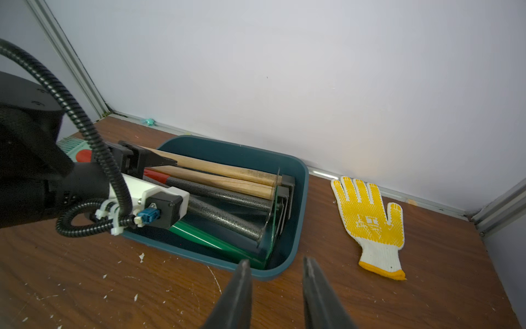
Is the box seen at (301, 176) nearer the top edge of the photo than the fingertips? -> yes
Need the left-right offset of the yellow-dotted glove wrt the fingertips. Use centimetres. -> right 18.9 cm
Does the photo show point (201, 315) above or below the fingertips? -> below
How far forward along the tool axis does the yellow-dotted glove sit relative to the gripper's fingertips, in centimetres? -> 23.2 cm
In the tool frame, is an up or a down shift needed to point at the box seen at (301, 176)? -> down
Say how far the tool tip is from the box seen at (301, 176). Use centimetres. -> 31.0 cm
